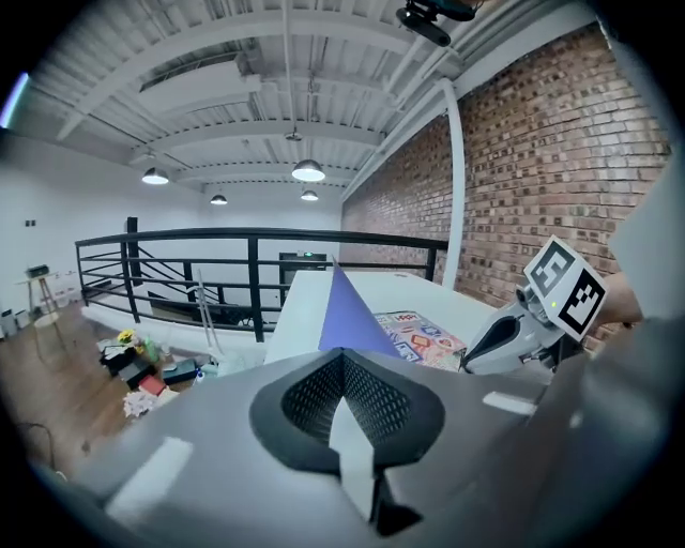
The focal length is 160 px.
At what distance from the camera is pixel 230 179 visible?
181.11 inches

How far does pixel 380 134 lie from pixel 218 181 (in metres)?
5.645

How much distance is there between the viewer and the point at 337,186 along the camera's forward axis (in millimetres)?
5896

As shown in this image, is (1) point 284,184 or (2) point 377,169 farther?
(1) point 284,184

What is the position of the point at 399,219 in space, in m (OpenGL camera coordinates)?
(0.808, 0.704, -2.119)

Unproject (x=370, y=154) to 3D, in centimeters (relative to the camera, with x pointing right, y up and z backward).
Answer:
(69.2, 275.5, -331.9)

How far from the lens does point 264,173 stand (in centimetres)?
395.0

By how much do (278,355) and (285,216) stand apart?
6252mm

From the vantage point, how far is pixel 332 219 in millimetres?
6200

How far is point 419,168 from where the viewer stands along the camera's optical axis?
163.3 centimetres

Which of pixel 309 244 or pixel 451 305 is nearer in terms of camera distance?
pixel 451 305

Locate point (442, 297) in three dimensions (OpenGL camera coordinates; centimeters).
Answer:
(33.6, -8.9, -48.2)

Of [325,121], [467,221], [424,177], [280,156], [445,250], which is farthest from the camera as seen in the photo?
[280,156]

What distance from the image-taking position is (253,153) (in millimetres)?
3206

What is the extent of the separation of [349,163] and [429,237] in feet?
11.703

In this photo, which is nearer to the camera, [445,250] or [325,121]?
[445,250]

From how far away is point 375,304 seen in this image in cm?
42.7

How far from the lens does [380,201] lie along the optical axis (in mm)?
2739

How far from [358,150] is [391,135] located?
61.93 inches

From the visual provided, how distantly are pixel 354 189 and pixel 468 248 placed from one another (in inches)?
163.26

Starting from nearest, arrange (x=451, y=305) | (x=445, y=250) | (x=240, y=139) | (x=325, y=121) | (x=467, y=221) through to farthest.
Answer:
(x=451, y=305) → (x=467, y=221) → (x=445, y=250) → (x=325, y=121) → (x=240, y=139)

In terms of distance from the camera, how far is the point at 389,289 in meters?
0.567

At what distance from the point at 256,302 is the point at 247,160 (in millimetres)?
4452
